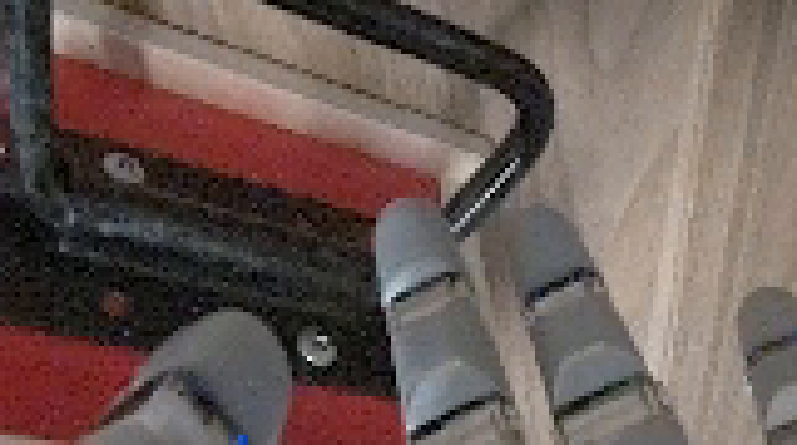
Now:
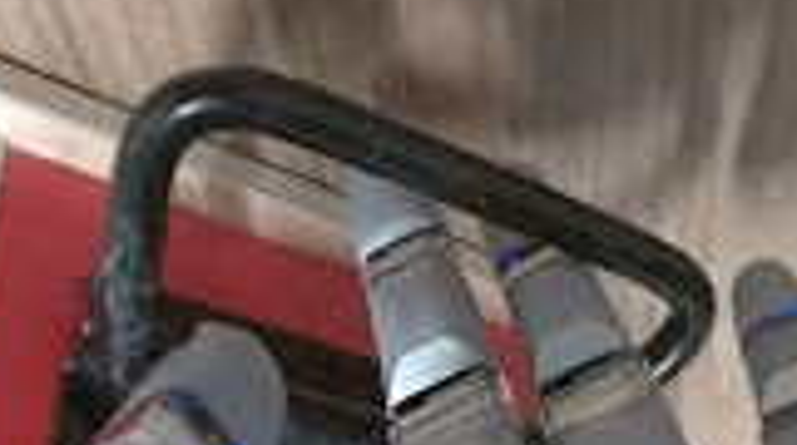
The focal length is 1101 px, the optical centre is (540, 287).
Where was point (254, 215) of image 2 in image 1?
[153, 68]
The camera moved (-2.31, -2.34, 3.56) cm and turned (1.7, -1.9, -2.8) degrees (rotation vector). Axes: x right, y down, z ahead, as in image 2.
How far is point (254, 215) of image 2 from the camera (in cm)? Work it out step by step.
In image 1: (153, 68)
Lens distortion: small, but non-square pixels can throw off triangulation
Depth ~ 20.3 cm
